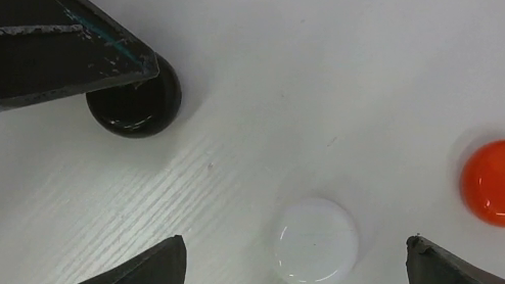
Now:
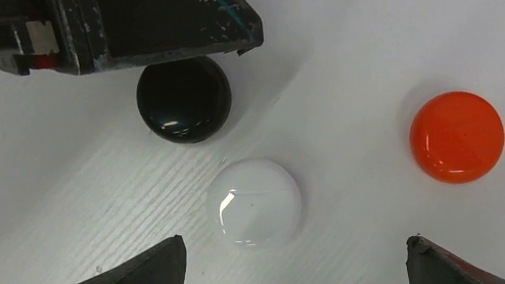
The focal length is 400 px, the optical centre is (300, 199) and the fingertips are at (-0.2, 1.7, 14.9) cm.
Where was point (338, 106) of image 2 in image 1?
[392, 148]
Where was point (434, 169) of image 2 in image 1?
[483, 211]
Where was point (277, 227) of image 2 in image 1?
[337, 266]
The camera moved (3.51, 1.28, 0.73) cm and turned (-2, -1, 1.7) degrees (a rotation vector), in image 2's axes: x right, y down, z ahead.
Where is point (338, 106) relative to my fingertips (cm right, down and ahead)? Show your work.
Same point in image 1: (392, 148)
Lens distortion: small
Corrected for the turn = (392, 148) rotated by (2, 1, -1.7) degrees = (398, 131)
Disparity in x = 398 - 338 = 60 px
Pixels from centre = 398 - 300 = 98 px
Depth = (focal length * move right - pixels from centre * move ahead) / disparity = (400 * 3.51 - 98 * 0.73) / 60 = (1404 - 71.54) / 60 = 1332.46 / 60 = 22.2 cm
Right of the camera = (x - centre x) * depth / focal length = (338 - 300) * 22.2 / 400 = 2.1 cm
Down from the camera = (y - centre y) * depth / focal length = (106 - 199) * 22.2 / 400 = -5.2 cm
Offset = (right, down, depth) - fingertips = (2.1, -5.2, 22.2) - (-0.2, 1.7, 14.9) = (2.3, -6.9, 7.3) cm
Would the fingertips close on that exact spot? no
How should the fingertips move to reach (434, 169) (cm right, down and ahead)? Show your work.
Same point in image 1: (483, 211)
Lens distortion: small
Corrected for the turn = (483, 211) rotated by (2, 1, -1.7) degrees = (492, 191)
Disparity in x = 492 - 434 = 58 px
Pixels from centre = 492 - 300 = 192 px
Depth = (focal length * move right - pixels from centre * move ahead) / disparity = (400 * 3.51 - 192 * 0.73) / 58 = (1404 - 140.16) / 58 = 1263.84 / 58 = 21.8 cm
Right of the camera = (x - centre x) * depth / focal length = (434 - 300) * 21.8 / 400 = 7.3 cm
Down from the camera = (y - centre y) * depth / focal length = (169 - 199) * 21.8 / 400 = -1.6 cm
Offset = (right, down, depth) - fingertips = (7.3, -1.6, 21.8) - (-0.2, 1.7, 14.9) = (7.5, -3.3, 6.9) cm
Would the fingertips close on that exact spot? no
